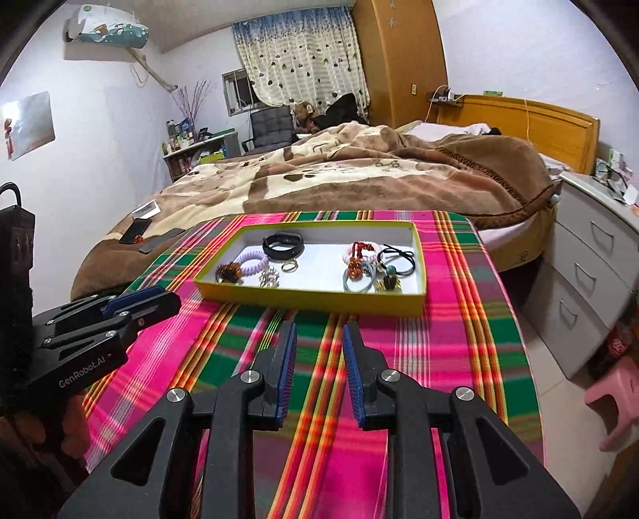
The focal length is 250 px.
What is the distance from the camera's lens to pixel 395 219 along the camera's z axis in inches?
16.42

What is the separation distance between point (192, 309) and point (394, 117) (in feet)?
6.708

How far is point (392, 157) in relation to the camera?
1.040m

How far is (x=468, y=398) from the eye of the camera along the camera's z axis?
2.39 inches

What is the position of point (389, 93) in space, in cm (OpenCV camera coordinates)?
(58.0, -141.5, 156.4)

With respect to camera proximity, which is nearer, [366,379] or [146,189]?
[366,379]

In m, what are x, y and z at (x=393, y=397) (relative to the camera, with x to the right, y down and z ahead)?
(0.024, 0.042, 0.069)

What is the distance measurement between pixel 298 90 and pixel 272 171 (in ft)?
6.085

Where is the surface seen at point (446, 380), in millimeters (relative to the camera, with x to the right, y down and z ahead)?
(111, 97, 175)

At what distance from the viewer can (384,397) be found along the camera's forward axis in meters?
0.071

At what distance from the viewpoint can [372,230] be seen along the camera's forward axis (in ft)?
1.167

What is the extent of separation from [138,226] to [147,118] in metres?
1.925

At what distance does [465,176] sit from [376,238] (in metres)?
0.606

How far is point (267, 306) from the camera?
285 mm

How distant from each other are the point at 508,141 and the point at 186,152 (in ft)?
8.971

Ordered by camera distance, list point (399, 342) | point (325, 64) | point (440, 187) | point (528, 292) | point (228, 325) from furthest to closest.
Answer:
point (325, 64), point (528, 292), point (440, 187), point (228, 325), point (399, 342)

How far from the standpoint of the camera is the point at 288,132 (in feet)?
7.404

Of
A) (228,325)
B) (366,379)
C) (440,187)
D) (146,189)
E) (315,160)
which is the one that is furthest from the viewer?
(146,189)

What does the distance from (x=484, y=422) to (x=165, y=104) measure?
3175mm

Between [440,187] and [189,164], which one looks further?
[189,164]

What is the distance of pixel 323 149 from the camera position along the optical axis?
49.86 inches

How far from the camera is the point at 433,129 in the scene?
1313 millimetres

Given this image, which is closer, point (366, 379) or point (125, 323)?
point (366, 379)
